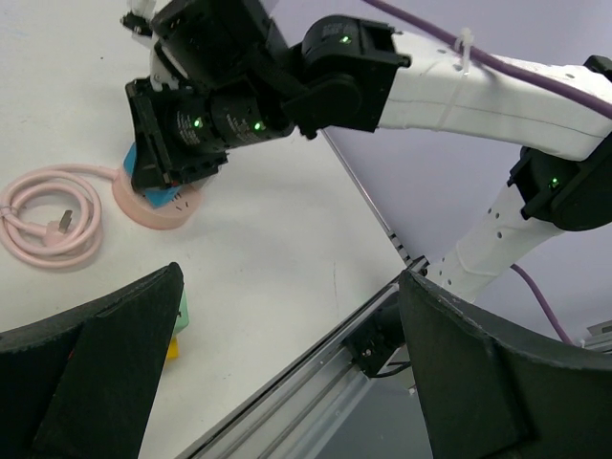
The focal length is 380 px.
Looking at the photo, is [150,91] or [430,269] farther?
[430,269]

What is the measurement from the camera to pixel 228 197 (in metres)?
0.550

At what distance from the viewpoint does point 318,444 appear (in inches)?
17.50

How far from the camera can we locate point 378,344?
1.912ft

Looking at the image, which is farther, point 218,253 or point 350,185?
point 350,185

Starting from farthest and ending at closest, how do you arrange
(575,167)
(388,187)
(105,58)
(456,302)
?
(388,187), (105,58), (575,167), (456,302)

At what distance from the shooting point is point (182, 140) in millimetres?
330

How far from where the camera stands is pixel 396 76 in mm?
256

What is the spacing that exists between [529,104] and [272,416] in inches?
15.59

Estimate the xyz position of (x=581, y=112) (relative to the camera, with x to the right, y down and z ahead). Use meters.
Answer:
(0.207, -0.089, 0.276)

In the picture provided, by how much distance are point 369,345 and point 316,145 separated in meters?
0.426

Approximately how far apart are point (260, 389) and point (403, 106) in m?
0.347

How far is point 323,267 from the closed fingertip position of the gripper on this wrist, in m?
0.469

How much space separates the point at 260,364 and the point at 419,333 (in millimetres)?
361

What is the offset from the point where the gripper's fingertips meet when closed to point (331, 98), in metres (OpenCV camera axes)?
(0.024, -0.111, 0.110)

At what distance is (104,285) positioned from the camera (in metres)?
0.376

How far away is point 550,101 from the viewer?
0.896 feet

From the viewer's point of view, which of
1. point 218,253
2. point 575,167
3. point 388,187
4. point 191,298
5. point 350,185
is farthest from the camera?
point 388,187

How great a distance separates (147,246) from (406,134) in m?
0.598

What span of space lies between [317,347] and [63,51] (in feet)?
1.710

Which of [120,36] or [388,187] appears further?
[388,187]

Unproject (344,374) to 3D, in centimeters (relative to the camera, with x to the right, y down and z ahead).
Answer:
(5.7, 20.1, 52.8)

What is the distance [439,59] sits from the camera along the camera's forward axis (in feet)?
0.863

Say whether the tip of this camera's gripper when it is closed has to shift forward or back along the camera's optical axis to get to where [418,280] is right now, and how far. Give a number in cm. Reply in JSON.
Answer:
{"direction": "back", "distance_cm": 2.1}

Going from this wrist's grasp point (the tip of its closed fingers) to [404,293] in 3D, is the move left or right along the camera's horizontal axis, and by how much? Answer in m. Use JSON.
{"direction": "right", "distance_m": 0.044}

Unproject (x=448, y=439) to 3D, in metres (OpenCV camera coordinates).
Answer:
(0.038, 0.055, 0.098)

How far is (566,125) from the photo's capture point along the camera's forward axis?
0.285m
